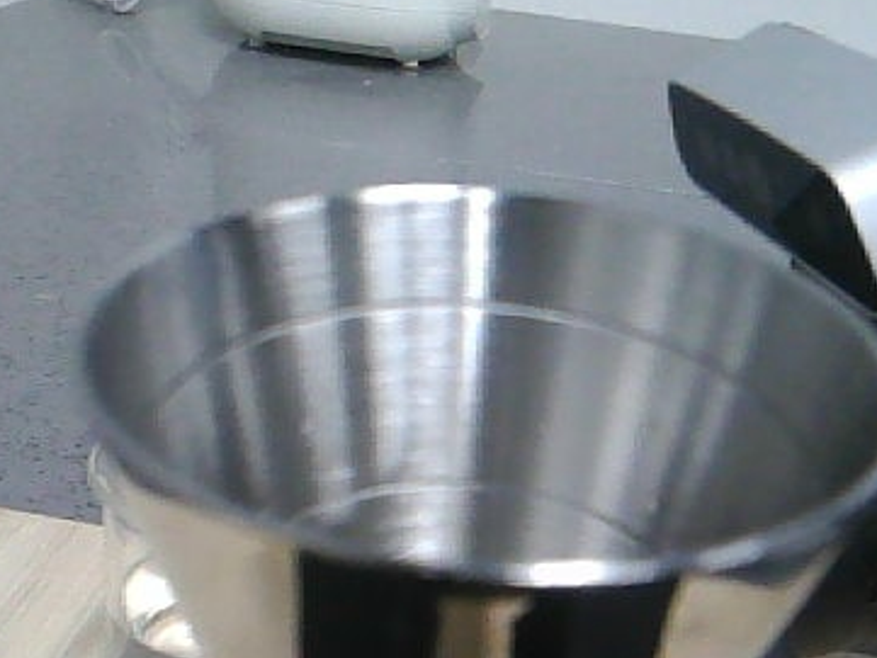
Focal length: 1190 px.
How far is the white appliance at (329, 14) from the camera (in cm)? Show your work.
Actual size ≈ 19.7 cm
Edges: (222, 14), (487, 14)
Size in pixels = 487 - 222 = 265 px
Depth = focal length · actual size / size in pixels = 1190 · 19.7 / 265 = 88.5 cm
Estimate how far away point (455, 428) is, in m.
0.11
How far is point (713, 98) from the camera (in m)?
0.20
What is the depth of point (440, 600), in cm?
6.1
